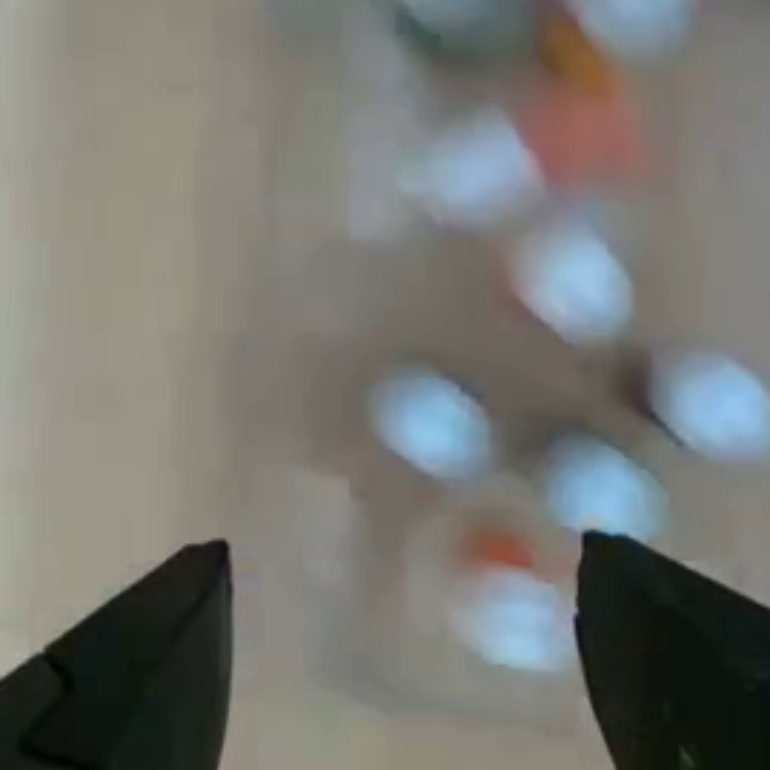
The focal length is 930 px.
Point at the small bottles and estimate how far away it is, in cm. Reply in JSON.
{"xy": [568, 281], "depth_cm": 20.7}
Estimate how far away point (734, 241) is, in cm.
20.3
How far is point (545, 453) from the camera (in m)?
0.21
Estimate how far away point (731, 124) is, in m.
0.20
